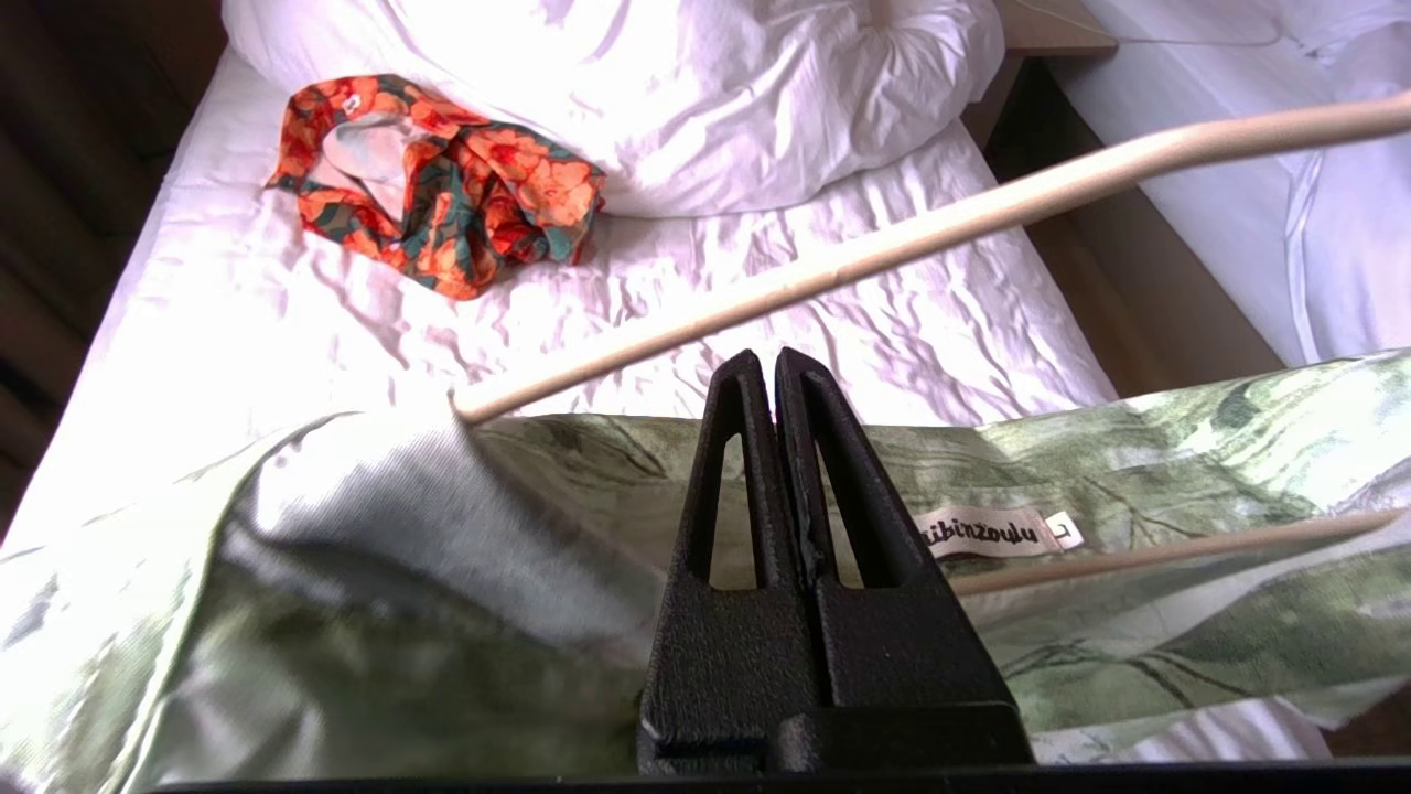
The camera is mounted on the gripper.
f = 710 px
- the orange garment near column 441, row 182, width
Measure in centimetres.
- It's about 22.3 cm across.
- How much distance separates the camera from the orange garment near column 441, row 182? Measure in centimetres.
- Its depth is about 82.6 cm.
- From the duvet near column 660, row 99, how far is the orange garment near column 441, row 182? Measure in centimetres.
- Best guess: 28.1 cm.
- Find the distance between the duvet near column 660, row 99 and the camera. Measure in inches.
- Around 33.8 in.
